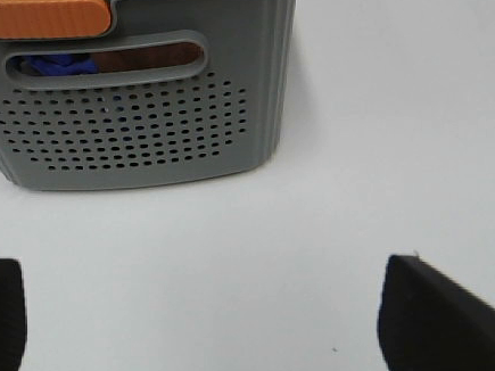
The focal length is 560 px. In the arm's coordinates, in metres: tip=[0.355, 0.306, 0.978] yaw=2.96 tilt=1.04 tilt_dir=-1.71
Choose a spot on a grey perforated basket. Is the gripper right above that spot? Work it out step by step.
Grey perforated basket: at (199, 120)
Where the gripper would land: below the image
Error right in the image ≈ -0.010 m
Error up in the image ≈ 0.211 m
Image right, in the arm's axes = (cos(yaw), sin(yaw)) = (cos(2.96), sin(2.96)) = (-0.984, 0.181)
Image up, in the arm's axes = (-sin(yaw), cos(yaw)) = (-0.181, -0.984)
Move = error right * image right + error up * image up = -0.010 * (-0.984, 0.181) + 0.211 * (-0.181, -0.984) = (-0.028, -0.209) m
Goal = tip + move = (0.355, 0.306) + (-0.028, -0.209) = (0.327, 0.097) m
Distance to move = sqrt((-0.028)^2 + (-0.209)^2) = 0.211 m
Lined up (within 0.02 m)? 0.211 >= 0.02, so no
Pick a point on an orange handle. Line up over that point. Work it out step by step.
Orange handle: at (35, 15)
Where the gripper would land: below the image
Error right in the image ≈ -0.092 m
Error up in the image ≈ 0.195 m
Image right, in the arm's axes = (cos(yaw), sin(yaw)) = (cos(2.96), sin(2.96)) = (-0.984, 0.181)
Image up, in the arm's axes = (-sin(yaw), cos(yaw)) = (-0.181, -0.984)
Move = error right * image right + error up * image up = -0.092 * (-0.984, 0.181) + 0.195 * (-0.181, -0.984) = (0.055, -0.209) m
Goal = tip + move = (0.355, 0.306) + (0.055, -0.209) = (0.410, 0.097) m
Distance to move = sqrt(0.055^2 + (-0.209)^2) = 0.216 m
Lined up before moving (within 0.02 m)? 0.216 >= 0.02, so no
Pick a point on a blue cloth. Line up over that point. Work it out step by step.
Blue cloth: at (85, 66)
Where the gripper would land: below the image
Error right in the image ≈ -0.086 m
Error up in the image ≈ 0.233 m
Image right, in the arm's axes = (cos(yaw), sin(yaw)) = (cos(2.96), sin(2.96)) = (-0.984, 0.181)
Image up, in the arm's axes = (-sin(yaw), cos(yaw)) = (-0.181, -0.984)
Move = error right * image right + error up * image up = -0.086 * (-0.984, 0.181) + 0.233 * (-0.181, -0.984) = (0.042, -0.245) m
Goal = tip + move = (0.355, 0.306) + (0.042, -0.245) = (0.397, 0.061) m
Distance to move = sqrt(0.042^2 + (-0.245)^2) = 0.249 m
Lined up before moving (within 0.02 m)? 0.249 >= 0.02, so no
